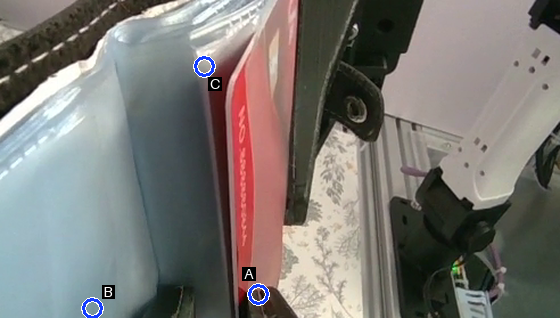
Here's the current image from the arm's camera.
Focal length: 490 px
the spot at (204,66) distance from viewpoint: 7.5 cm
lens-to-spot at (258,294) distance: 8.6 cm
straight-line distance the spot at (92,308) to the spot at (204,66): 4.0 cm
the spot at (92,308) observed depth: 7.1 cm
